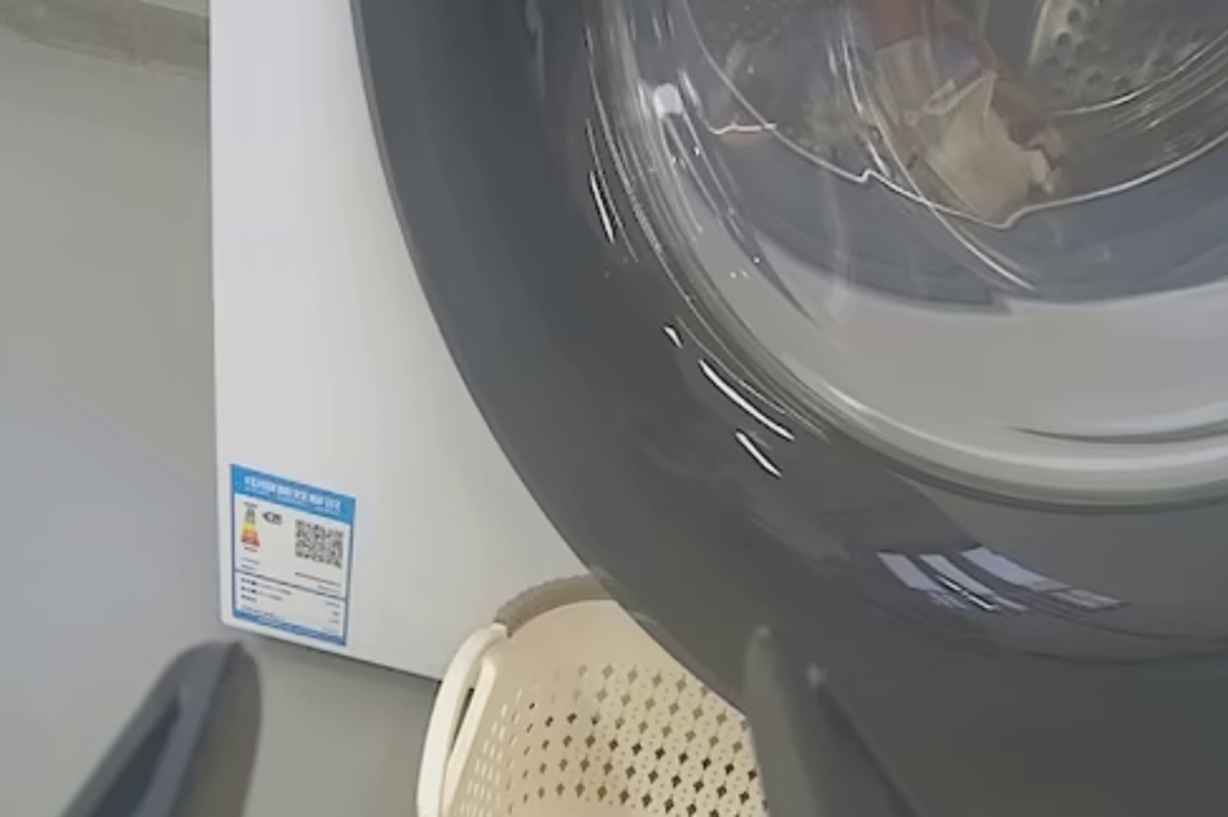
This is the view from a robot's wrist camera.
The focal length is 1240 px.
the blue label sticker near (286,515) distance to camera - 601mm
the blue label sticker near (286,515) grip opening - 65mm
